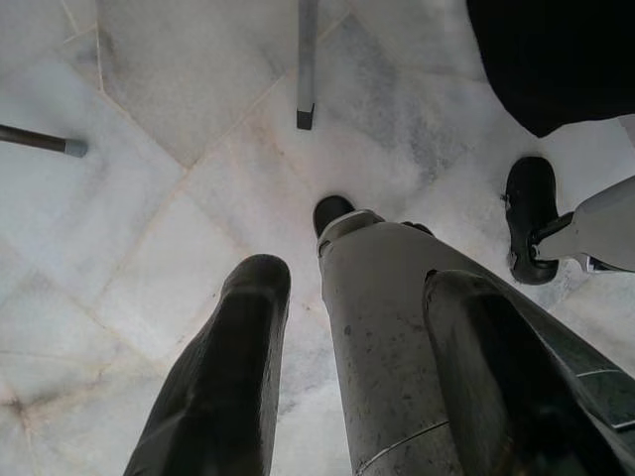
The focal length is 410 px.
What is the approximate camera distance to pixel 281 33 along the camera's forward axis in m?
0.589

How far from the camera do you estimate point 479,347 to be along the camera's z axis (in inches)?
2.73

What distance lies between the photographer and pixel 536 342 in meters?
0.067

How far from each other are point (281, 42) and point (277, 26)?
23 millimetres

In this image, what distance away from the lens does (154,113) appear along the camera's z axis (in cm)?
61.0

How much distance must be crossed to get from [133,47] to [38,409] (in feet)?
2.066

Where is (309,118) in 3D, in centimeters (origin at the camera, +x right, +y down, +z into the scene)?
(-1.6, -17.4, 59.4)

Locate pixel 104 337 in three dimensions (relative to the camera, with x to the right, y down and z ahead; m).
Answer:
(-0.361, 0.170, 0.674)

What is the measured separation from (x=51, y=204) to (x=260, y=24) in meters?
0.431

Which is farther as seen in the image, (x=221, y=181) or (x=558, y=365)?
(x=221, y=181)

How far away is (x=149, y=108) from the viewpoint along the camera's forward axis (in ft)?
1.997

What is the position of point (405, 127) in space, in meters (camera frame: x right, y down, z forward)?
(0.130, -0.167, 0.613)

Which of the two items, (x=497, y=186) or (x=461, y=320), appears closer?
(x=461, y=320)

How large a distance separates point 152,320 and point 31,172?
0.985ft

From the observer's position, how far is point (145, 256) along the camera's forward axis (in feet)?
2.128

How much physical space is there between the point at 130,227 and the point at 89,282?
118mm

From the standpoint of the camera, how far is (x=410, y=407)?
0.325 ft

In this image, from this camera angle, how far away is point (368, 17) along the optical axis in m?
0.586

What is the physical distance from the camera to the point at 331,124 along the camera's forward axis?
0.612 m

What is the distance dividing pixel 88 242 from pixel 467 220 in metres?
0.608

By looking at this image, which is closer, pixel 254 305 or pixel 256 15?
pixel 254 305
